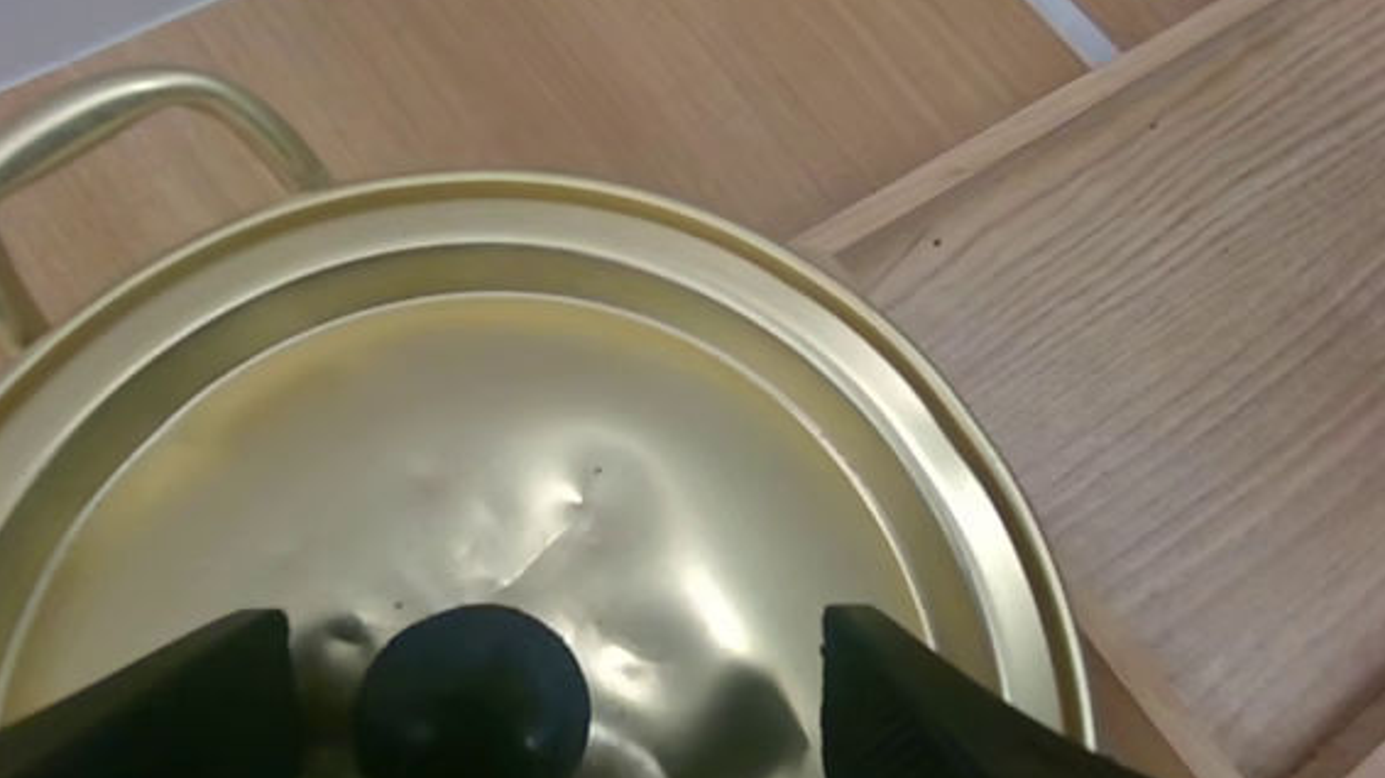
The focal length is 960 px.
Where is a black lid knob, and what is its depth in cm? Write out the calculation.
Location: (473, 718)
Opposite edges: (358, 761), (583, 676)
Apparent size = √((583 - 358)² + (761 - 676)²) = 241 px
Physical size ≈ 3.0 cm
Distance = focal length × physical size / apparent size = 960 × 3.0 / 241 = 12.0 cm
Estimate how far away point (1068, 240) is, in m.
0.239
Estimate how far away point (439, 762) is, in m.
0.118
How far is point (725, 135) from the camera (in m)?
0.251
